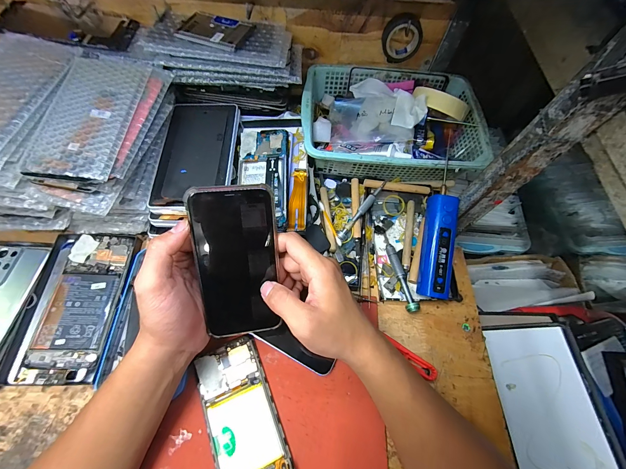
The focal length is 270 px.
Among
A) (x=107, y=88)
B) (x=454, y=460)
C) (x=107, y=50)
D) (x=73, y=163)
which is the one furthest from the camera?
(x=107, y=50)

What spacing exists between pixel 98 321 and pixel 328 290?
0.926 ft

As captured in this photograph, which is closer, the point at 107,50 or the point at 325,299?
the point at 325,299

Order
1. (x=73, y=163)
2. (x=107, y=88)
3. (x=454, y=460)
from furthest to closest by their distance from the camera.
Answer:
(x=107, y=88), (x=73, y=163), (x=454, y=460)

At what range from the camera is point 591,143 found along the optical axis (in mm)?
228

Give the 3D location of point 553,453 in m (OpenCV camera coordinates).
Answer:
(0.264, 0.240, 0.299)

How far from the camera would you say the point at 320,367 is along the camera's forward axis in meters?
0.312

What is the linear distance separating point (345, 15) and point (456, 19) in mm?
158

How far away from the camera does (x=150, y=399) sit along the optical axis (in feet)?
0.788

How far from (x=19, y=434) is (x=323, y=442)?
1.057ft

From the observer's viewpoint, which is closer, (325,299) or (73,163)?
(325,299)

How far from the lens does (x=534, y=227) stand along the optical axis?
59.5 cm

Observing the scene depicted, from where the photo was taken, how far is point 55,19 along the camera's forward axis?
0.396 m

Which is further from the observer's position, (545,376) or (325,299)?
(545,376)

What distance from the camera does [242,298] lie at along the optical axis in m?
0.272

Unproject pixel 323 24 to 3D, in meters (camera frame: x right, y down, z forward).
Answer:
(0.016, -0.305, 0.397)

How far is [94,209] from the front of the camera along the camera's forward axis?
30.0 centimetres

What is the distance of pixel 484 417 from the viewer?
308 millimetres

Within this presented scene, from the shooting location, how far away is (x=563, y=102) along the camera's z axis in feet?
0.715

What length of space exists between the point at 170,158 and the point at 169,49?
13.3 cm

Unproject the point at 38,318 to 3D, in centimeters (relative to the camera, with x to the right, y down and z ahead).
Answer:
(-31.9, 9.8, 31.6)

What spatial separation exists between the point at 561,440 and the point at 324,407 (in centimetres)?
26.5

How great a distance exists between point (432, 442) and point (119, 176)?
1.318 ft
